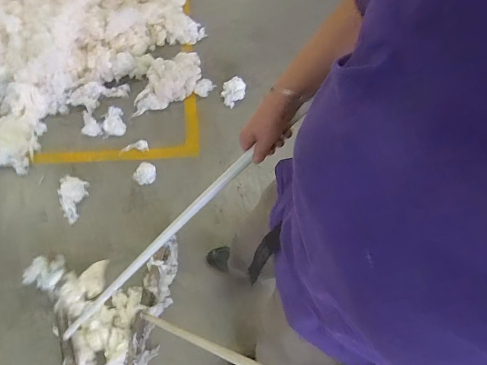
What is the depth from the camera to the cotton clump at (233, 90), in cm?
159.4
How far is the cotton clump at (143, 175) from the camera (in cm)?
147.7
